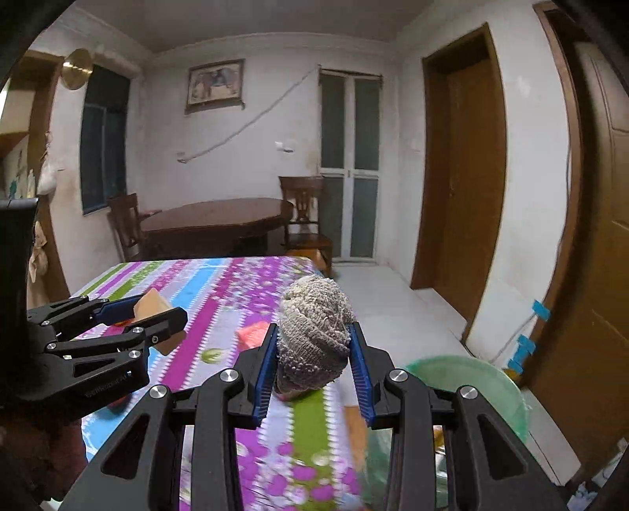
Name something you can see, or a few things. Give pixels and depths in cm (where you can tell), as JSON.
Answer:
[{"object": "bin", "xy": [472, 381]}, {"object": "grey balled-up cloth", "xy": [315, 334], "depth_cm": 10.1}, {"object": "pink packet", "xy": [256, 334], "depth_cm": 34.0}]

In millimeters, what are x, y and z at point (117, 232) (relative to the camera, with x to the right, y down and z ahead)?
(-1641, -296, 1507)

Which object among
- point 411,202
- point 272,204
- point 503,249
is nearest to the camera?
point 503,249

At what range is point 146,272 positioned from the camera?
64.4 centimetres

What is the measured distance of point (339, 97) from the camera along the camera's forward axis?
1.994 meters

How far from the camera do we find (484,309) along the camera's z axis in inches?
46.14

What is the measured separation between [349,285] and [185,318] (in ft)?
6.821

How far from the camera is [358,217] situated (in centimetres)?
251.3

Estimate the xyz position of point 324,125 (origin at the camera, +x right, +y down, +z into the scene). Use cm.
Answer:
(10.4, -141.3, 208.7)

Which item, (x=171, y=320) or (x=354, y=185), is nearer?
(x=171, y=320)

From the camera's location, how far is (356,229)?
8.424 feet

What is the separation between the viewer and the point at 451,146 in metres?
1.596

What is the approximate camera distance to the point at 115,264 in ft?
5.327

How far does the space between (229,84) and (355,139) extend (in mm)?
1401

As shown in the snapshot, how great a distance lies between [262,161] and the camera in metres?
2.124

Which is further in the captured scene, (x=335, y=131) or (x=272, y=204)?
(x=335, y=131)

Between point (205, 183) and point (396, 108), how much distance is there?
6.934ft

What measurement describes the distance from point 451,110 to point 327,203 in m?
1.557
